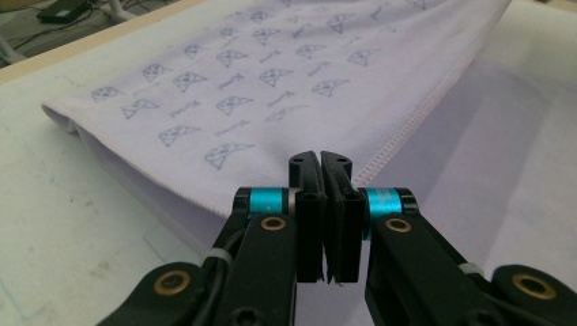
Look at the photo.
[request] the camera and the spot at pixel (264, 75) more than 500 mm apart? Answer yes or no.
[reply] No.
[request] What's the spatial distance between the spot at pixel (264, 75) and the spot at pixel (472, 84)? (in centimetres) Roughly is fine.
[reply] 22 cm.
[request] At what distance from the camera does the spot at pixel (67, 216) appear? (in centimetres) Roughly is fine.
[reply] 21 cm.
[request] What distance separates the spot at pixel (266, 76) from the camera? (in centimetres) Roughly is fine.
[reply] 29 cm.
